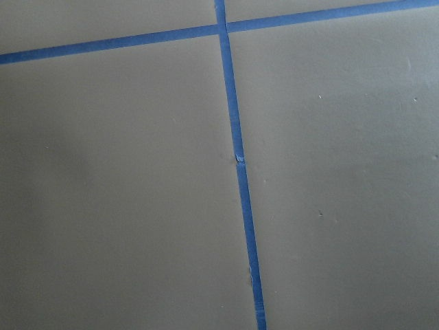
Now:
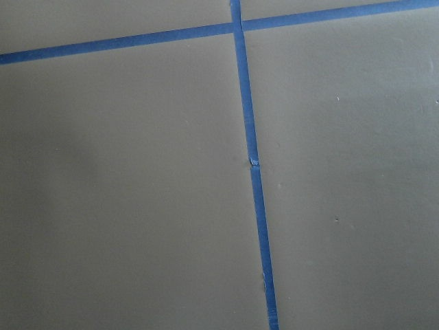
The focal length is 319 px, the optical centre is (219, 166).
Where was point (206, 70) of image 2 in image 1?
[193, 70]
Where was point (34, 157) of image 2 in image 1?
[25, 154]
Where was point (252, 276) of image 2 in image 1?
[239, 270]
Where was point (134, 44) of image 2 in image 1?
[123, 45]
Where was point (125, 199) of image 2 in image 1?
[115, 196]
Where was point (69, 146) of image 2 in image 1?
[60, 144]
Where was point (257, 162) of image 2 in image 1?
[243, 159]
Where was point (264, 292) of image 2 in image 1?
[251, 286]
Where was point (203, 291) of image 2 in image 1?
[191, 285]
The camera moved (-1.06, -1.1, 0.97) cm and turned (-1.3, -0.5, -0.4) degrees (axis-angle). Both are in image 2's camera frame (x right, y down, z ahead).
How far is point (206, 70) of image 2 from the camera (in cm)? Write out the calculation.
Same point in image 1: (193, 70)
Lens distortion: small
Without the rotation = (193, 70) rotated by (1.3, 0.5, 0.4) degrees = (196, 62)
Disparity in x = 196 - 206 = -10 px
Pixels from centre = 196 - 219 = -23 px
Depth = (focal length * move right - pixels from centre * move ahead) / disparity = (319 * (-1.06) - (-23) * 0.97) / (-10) = (-338.14 - (-22.31)) / (-10) = -315.83 / (-10) = 31.6 cm
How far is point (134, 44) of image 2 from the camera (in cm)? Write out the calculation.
Same point in image 1: (123, 45)
Lens distortion: small
Without the rotation = (123, 45) rotated by (1.3, 0.5, 0.4) degrees = (126, 36)
Disparity in x = 126 - 134 = -8 px, too small to triangulate
Depth ≈ 31.3 cm
